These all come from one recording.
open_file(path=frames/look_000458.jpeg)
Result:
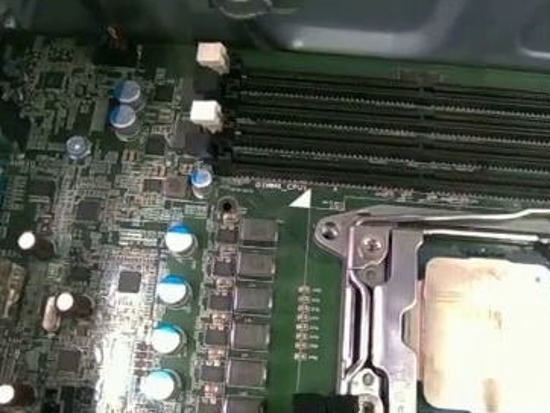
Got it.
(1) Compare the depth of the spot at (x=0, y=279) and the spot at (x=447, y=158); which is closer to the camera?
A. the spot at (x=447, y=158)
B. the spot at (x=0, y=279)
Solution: B
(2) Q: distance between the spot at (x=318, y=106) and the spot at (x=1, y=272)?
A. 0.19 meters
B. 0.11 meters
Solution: B
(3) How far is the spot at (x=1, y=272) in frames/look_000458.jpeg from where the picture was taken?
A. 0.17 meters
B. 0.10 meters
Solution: A
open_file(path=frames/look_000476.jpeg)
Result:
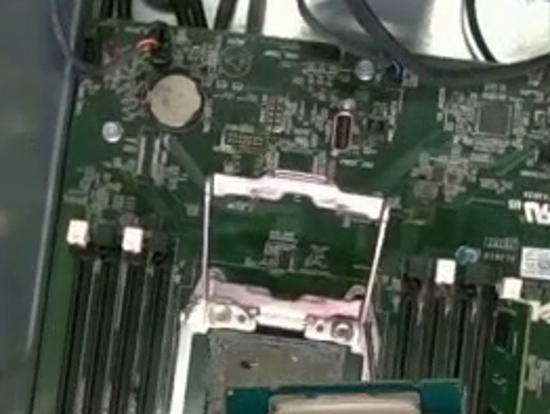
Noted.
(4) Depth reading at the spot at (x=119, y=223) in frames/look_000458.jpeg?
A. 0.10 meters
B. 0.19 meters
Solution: B
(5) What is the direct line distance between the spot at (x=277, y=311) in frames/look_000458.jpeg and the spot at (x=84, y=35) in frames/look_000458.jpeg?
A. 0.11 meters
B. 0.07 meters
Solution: A
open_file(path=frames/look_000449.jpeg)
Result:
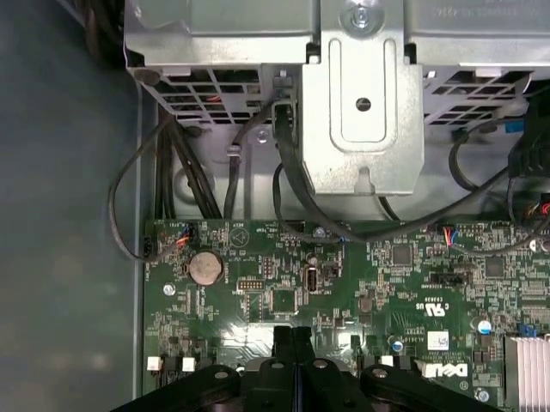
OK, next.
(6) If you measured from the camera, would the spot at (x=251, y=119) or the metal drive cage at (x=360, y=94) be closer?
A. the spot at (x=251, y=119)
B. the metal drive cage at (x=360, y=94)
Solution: B
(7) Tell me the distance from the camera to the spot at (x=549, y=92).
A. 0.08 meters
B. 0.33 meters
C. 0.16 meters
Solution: C
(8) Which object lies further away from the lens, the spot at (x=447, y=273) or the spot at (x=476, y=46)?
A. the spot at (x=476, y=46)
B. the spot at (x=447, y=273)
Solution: B
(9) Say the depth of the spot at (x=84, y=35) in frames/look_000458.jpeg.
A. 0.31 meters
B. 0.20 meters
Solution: B
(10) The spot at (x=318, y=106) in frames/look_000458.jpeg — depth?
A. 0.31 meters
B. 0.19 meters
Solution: B
